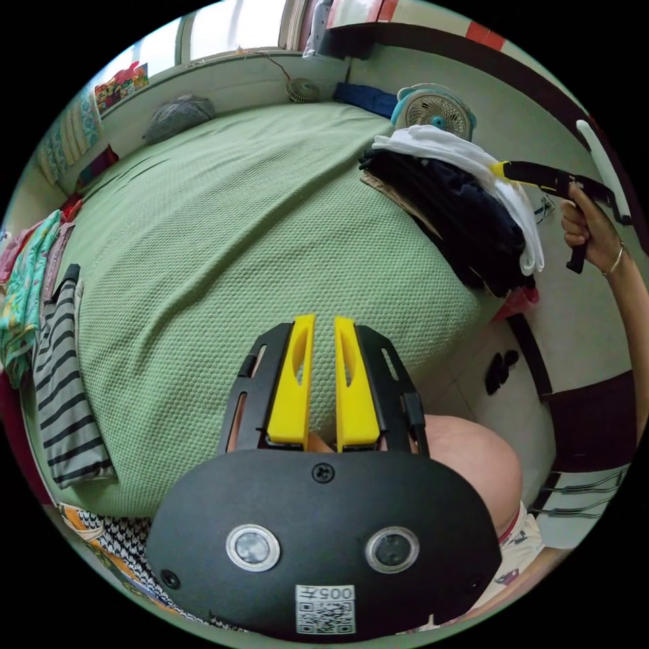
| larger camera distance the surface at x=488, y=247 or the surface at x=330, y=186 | The surface at x=330, y=186 |
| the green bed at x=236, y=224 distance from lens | 26.8 cm |
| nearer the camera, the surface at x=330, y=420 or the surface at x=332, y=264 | The surface at x=330, y=420 |
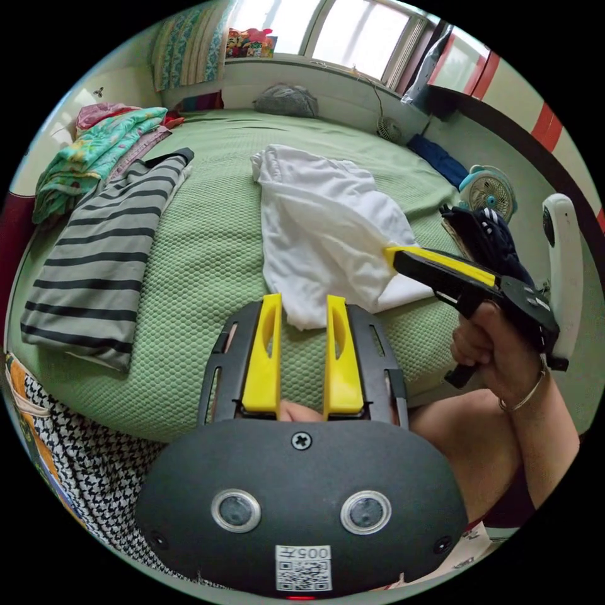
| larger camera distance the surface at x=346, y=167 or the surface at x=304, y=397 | The surface at x=346, y=167 |
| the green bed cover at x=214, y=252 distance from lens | 21.5 cm |
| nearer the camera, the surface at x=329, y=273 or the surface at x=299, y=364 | The surface at x=299, y=364 |
